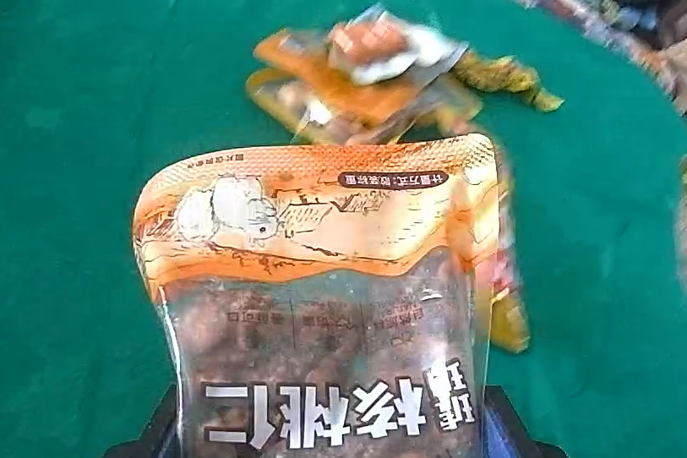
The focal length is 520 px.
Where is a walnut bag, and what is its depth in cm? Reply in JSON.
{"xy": [318, 348], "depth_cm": 10.6}
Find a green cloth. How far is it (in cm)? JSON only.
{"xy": [5, 187], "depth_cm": 21.2}
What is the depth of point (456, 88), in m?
0.365
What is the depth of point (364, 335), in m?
0.107
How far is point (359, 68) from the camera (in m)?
0.292
